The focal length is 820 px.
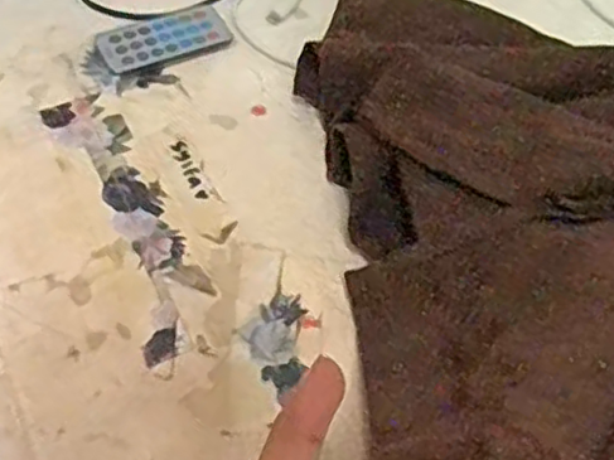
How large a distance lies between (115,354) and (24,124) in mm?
162

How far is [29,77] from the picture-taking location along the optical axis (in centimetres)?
49.2

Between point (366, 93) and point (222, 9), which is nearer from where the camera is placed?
point (366, 93)

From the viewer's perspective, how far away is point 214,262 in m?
0.435

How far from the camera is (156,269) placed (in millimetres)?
428

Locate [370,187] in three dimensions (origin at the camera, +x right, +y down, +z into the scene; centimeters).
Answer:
(3.3, -2.3, 43.5)

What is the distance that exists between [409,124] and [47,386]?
8.95 inches

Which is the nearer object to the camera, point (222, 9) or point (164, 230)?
point (164, 230)

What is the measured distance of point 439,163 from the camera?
42.9cm

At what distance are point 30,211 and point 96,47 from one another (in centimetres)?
12.6

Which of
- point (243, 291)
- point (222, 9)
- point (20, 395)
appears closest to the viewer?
point (20, 395)

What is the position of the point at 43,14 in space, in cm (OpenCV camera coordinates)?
(-17.2, -14.1, 51.7)

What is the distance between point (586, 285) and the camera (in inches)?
16.26

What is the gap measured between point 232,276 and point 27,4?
242mm

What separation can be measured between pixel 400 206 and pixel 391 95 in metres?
0.062

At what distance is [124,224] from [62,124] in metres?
0.084

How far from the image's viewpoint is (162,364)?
1.306 ft

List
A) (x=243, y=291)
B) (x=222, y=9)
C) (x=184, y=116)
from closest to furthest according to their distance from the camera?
1. (x=243, y=291)
2. (x=184, y=116)
3. (x=222, y=9)

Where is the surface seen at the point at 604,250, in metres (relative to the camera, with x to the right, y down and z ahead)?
(0.147, 0.010, 0.421)

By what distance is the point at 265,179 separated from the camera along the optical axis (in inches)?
18.57

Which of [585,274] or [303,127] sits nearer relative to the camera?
[585,274]

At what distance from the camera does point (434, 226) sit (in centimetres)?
42.1

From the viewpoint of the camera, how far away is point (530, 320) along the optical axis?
40.3 cm
